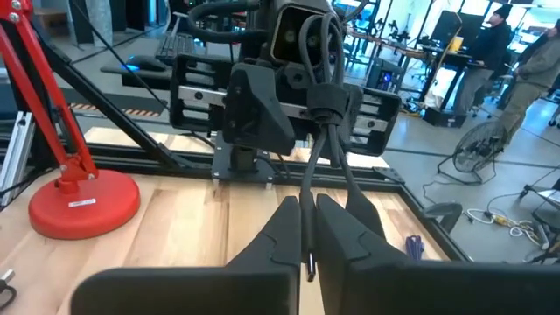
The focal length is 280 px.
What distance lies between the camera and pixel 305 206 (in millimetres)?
96

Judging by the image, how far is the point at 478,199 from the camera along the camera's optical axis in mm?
2515

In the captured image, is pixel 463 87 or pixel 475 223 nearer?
pixel 475 223

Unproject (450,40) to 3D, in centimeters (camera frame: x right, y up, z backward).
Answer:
(244.8, 168.5, -400.0)

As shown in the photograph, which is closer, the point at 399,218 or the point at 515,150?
the point at 399,218

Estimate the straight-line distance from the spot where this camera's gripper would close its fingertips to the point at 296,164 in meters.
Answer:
0.553

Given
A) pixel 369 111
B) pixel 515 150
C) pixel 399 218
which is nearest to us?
pixel 369 111

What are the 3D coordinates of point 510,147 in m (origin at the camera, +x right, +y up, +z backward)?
(3.103, 0.156, -3.749)

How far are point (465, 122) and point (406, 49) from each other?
1522 millimetres

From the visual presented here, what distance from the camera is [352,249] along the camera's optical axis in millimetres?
65

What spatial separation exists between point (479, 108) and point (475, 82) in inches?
25.07

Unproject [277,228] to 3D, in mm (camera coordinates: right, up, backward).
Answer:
(0, -19, -76)

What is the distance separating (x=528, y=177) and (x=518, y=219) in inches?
44.37

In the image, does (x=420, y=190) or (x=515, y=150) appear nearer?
(x=420, y=190)

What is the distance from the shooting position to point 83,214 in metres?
0.406

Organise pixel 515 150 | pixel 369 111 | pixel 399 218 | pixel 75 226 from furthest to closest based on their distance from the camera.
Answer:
pixel 515 150 → pixel 399 218 → pixel 75 226 → pixel 369 111

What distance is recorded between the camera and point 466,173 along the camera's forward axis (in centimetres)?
292.4

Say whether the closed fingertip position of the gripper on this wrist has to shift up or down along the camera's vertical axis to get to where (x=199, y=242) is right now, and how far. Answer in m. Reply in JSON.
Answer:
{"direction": "down", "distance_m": 0.108}

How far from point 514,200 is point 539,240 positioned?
2.035 ft

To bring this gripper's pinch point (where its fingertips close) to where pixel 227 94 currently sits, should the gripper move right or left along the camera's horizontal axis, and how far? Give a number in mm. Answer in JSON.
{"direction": "left", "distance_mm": 45}

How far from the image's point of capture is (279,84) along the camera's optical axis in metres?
0.225

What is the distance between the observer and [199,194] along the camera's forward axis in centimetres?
53.0

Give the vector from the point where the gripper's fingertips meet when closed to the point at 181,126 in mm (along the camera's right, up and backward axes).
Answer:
(-87, 44, -114)

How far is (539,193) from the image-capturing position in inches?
98.68

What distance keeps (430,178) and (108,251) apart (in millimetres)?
2896

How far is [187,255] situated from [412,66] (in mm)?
5711

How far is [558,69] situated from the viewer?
2.460 m
